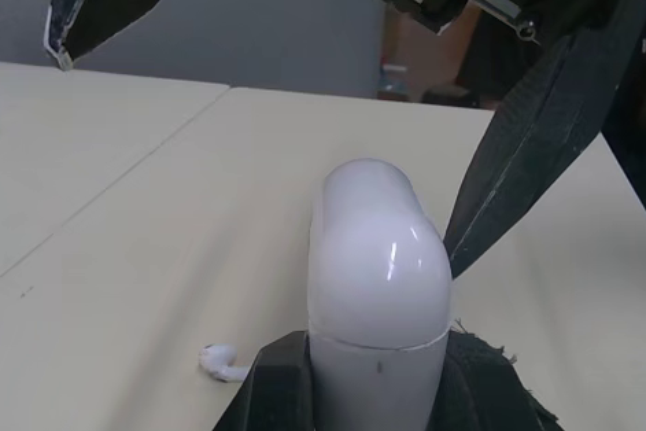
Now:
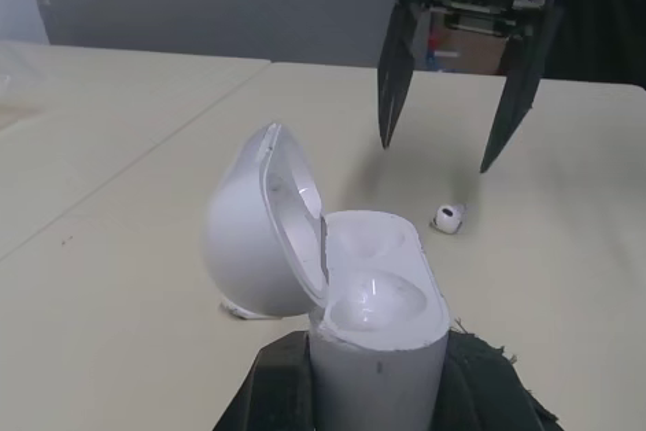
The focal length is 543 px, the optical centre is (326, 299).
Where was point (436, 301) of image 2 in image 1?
moved
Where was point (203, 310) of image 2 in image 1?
[179, 371]
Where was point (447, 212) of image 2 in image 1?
hidden
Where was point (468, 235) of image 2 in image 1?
hidden
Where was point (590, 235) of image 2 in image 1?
[558, 279]
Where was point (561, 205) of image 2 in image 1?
[529, 247]
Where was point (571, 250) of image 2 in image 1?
[541, 296]
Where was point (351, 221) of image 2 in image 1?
moved
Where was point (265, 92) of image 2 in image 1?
[226, 121]
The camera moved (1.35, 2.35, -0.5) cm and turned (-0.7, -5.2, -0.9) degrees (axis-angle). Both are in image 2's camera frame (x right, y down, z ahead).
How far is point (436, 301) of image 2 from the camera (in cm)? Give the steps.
In image 1: it moved, so can't triangulate
Estimated depth ≈ 8.2 cm
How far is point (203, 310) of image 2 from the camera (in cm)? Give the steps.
In image 1: (179, 371)
Lens distortion: small
Without the rotation = (179, 371) rotated by (0.7, 5.2, 0.9) degrees = (230, 361)
Shift in y = 361 - 310 = 51 px
Pixels from centre = 361 - 299 = 62 px
Depth = (focal length · move down - pixels from centre · move ahead) / shift = (543 · 2.35 - 62 · (-0.5)) / 51 = (1276.05 - (-31)) / 51 = 1307.05 / 51 = 25.6 cm
